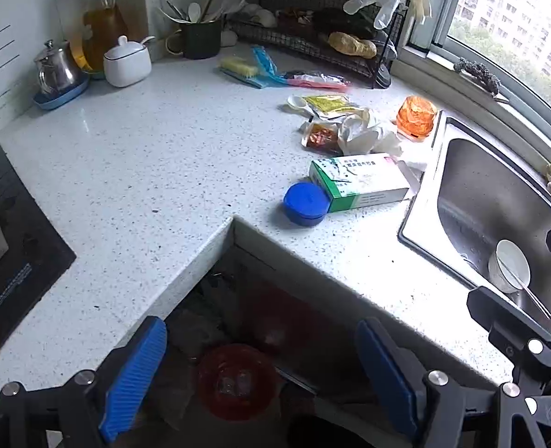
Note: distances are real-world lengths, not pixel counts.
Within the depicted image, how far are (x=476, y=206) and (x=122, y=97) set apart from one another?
30.06 inches

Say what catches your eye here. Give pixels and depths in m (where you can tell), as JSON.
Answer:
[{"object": "orange plastic cup", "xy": [416, 116], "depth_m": 0.376}, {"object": "wire rack", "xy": [315, 36]}, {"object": "blue lid", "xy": [305, 204], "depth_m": 0.275}, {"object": "speckled counter", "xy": [171, 153], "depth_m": 0.329}, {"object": "red bin", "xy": [236, 381], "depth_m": 0.784}, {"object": "green-and-white box", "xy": [362, 183], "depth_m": 0.295}]

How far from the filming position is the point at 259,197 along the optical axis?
30.0 centimetres

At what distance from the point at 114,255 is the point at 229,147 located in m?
0.189

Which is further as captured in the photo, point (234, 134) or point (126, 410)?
point (234, 134)

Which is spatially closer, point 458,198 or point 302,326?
point 302,326

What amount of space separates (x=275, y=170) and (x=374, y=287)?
168 mm

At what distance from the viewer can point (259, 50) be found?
1.400ft

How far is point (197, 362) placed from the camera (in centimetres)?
74.4

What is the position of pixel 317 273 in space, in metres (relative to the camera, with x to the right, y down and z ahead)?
(0.039, 0.046, 0.259)

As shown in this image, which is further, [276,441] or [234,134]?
[276,441]

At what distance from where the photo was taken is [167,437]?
0.695 metres

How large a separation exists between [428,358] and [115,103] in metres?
0.565

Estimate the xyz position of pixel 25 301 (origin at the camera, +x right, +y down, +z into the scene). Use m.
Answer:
(-0.245, 0.072, 0.192)

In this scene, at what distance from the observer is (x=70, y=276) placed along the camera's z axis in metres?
0.221

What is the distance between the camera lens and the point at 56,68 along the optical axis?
0.350m

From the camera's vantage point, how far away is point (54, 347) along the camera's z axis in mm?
179

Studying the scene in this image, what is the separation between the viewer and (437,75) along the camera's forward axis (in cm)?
51.2
